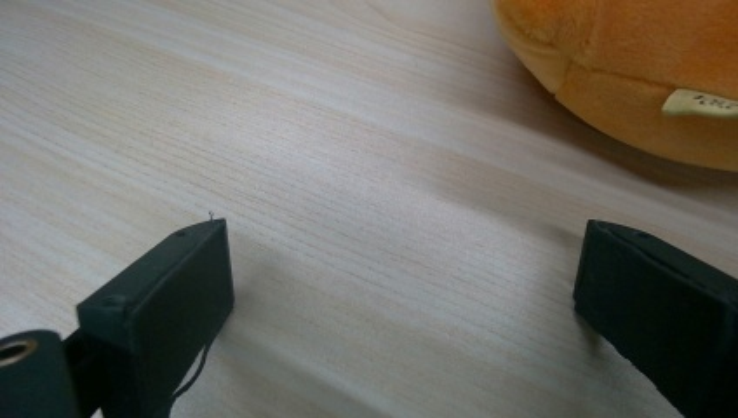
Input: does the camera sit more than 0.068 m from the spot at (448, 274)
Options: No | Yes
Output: Yes
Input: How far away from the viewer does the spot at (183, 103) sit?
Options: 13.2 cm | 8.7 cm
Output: 13.2 cm
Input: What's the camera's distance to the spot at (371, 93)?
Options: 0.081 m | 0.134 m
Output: 0.134 m
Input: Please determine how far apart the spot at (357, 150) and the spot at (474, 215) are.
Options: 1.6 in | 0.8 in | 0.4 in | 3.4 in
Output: 1.6 in
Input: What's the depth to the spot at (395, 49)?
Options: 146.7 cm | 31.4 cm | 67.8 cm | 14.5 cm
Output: 14.5 cm
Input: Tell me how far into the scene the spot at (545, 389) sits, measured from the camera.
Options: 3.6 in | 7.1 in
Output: 3.6 in
